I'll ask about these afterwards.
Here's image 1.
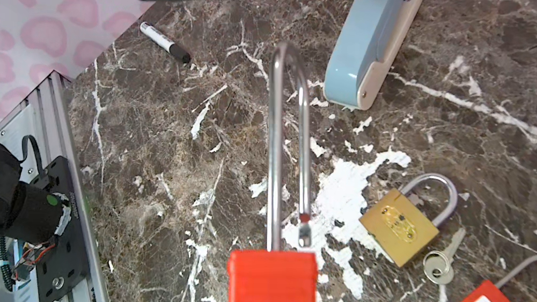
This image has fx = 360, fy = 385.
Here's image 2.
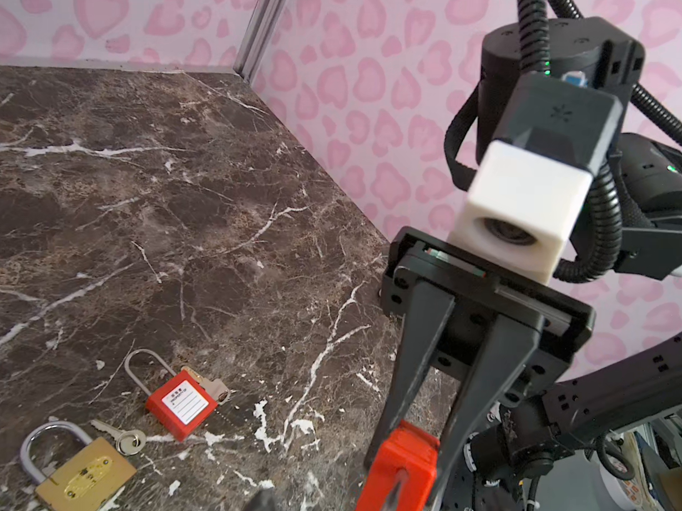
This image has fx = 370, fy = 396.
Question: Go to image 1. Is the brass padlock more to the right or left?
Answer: right

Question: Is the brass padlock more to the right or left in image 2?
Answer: left

